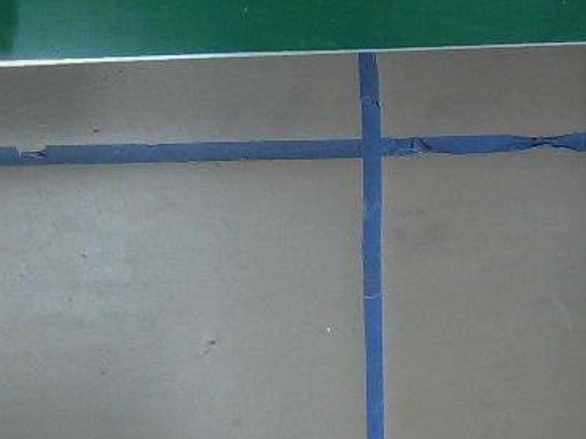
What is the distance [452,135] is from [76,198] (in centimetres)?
20.7

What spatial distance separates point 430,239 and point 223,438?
0.565ft

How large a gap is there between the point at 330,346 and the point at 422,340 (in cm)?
5.3

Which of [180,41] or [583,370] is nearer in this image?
[180,41]

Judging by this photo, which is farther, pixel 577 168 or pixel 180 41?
pixel 577 168

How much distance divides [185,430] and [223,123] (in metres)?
0.183

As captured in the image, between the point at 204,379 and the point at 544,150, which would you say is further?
the point at 204,379

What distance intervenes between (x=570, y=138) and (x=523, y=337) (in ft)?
0.381

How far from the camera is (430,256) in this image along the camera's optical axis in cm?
40.4

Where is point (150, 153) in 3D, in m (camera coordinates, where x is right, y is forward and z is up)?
(-0.075, 0.406, 0.035)

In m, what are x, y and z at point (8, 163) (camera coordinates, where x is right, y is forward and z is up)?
(-0.151, 0.413, 0.029)

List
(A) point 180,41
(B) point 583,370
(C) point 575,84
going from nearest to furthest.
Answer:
(A) point 180,41 → (C) point 575,84 → (B) point 583,370

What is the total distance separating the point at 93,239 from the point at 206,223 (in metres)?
0.063

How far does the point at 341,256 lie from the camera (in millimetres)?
408

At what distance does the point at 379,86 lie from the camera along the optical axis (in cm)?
38.8

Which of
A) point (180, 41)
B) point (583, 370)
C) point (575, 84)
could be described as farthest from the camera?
point (583, 370)

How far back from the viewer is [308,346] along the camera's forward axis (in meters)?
0.421

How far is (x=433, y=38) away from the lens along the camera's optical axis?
312 millimetres

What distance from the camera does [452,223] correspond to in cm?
39.9

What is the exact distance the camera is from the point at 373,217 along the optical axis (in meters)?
0.402

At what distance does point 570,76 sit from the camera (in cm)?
37.8

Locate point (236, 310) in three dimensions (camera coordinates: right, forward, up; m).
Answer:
(-0.032, 0.420, -0.052)

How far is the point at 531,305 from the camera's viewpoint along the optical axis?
15.94 inches
